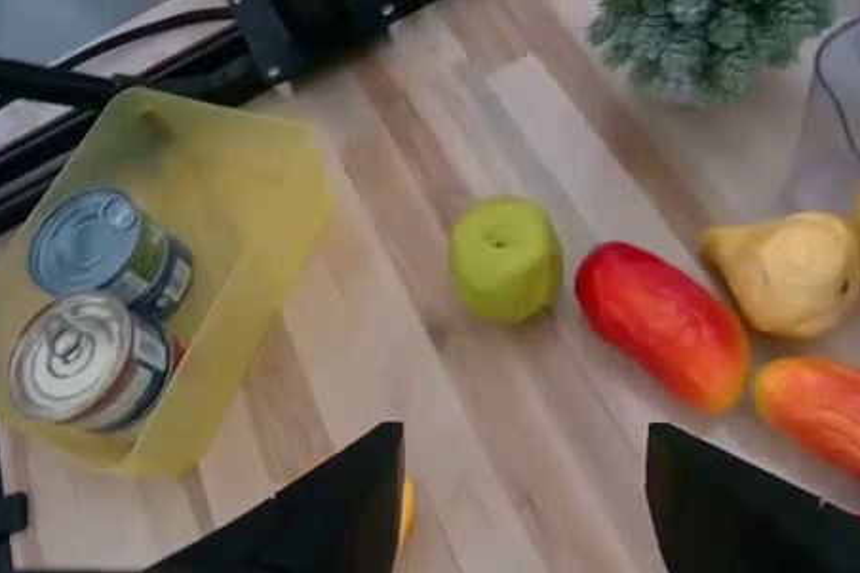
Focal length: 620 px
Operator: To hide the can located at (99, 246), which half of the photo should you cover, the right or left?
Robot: left
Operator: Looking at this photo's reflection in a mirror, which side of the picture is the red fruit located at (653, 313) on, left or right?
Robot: left
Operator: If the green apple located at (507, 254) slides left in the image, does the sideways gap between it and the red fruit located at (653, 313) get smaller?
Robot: no
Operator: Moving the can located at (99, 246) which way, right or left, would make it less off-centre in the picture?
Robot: right
